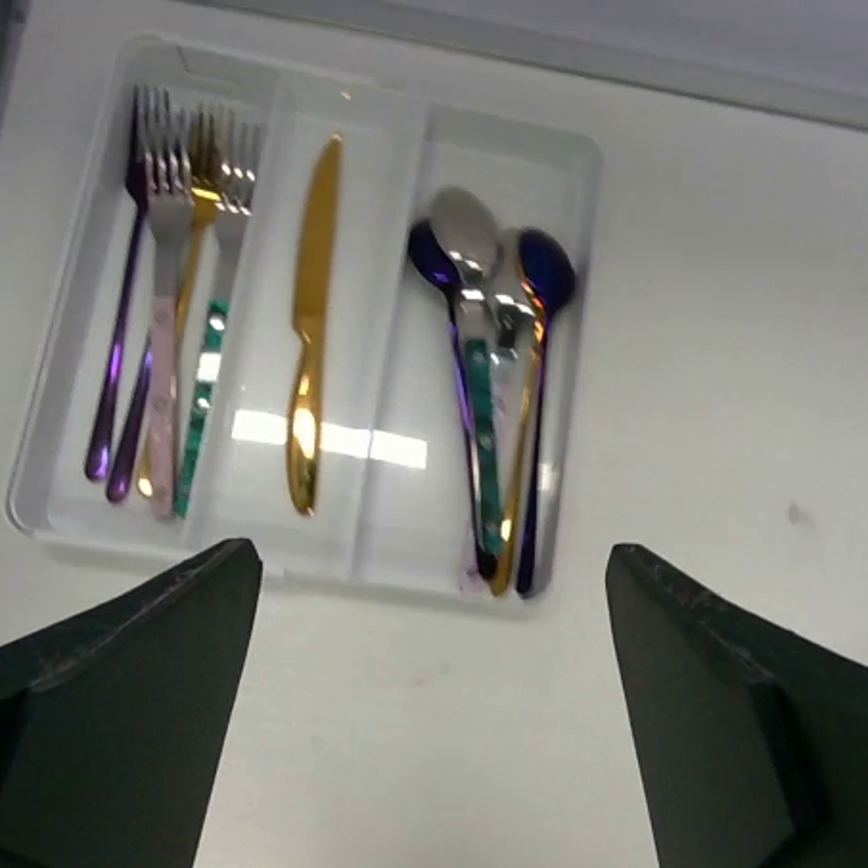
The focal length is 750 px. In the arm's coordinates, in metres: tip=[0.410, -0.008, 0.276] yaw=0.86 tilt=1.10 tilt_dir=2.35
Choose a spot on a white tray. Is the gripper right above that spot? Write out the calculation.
White tray: pixel (388, 525)
Where the gripper would land: (381, 603)
Offset right in the image ≈ 0.002 m
Offset up in the image ≈ 0.040 m
Image right, in the arm's axes = (cos(yaw), sin(yaw)) = (cos(0.86), sin(0.86)) = (0.652, 0.758)
Image up, in the arm's axes = (-sin(yaw), cos(yaw)) = (-0.758, 0.652)
Move = offset right · image right + offset up · image up = 0.002 · (0.652, 0.758) + 0.040 · (-0.758, 0.652) = (-0.029, 0.028) m
Goal = tip + move = (0.410, -0.008) + (-0.029, 0.028) = (0.381, 0.020) m
Distance to move = √((-0.029)² + 0.028²) = 0.040 m
Lined up (within 0.02 m)? 0.040 ≥ 0.02, so no
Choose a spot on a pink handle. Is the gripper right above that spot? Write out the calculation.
Pink handle: pixel (163, 326)
Where the gripper would land: (381, 603)
Offset right in the image ≈ -0.117 m
Offset up in the image ≈ 0.141 m
Image right, in the arm's axes = (cos(yaw), sin(yaw)) = (cos(0.86), sin(0.86)) = (0.652, 0.758)
Image up, in the arm's axes = (-sin(yaw), cos(yaw)) = (-0.758, 0.652)
Move = offset right · image right + offset up · image up = -0.117 · (0.652, 0.758) + 0.141 · (-0.758, 0.652) = (-0.183, 0.003) m
Goal = tip + move = (0.410, -0.008) + (-0.183, 0.003) = (0.227, -0.005) m
Distance to move = √((-0.183)² + 0.003²) = 0.183 m
Lined up (within 0.02 m)? 0.183 ≥ 0.02, so no
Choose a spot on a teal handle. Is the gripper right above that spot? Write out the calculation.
Teal handle: pixel (478, 359)
Where the gripper would land: (381, 603)
Offset right in the image ≈ 0.047 m
Offset up in the image ≈ 0.128 m
Image right, in the arm's axes = (cos(yaw), sin(yaw)) = (cos(0.86), sin(0.86)) = (0.652, 0.758)
Image up, in the arm's axes = (-sin(yaw), cos(yaw)) = (-0.758, 0.652)
Move = offset right · image right + offset up · image up = 0.047 · (0.652, 0.758) + 0.128 · (-0.758, 0.652) = (-0.066, 0.119) m
Goal = tip + move = (0.410, -0.008) + (-0.066, 0.119) = (0.344, 0.111) m
Distance to move = √((-0.066)² + 0.119²) = 0.136 m
Lined up (within 0.02 m)? 0.136 ≥ 0.02, so no
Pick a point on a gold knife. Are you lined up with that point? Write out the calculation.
Gold knife: pixel (317, 248)
Where the gripper would land: (381, 603)
Offset right in the image ≈ -0.041 m
Offset up in the image ≈ 0.192 m
Image right, in the arm's axes = (cos(yaw), sin(yaw)) = (cos(0.86), sin(0.86)) = (0.652, 0.758)
Image up, in the arm's axes = (-sin(yaw), cos(yaw)) = (-0.758, 0.652)
Move = offset right · image right + offset up · image up = -0.041 · (0.652, 0.758) + 0.192 · (-0.758, 0.652) = (-0.172, 0.094) m
Goal = tip + move = (0.410, -0.008) + (-0.172, 0.094) = (0.238, 0.086) m
Distance to move = √((-0.172)² + 0.094²) = 0.196 m
Lined up (within 0.02 m)? 0.196 ≥ 0.02, so no
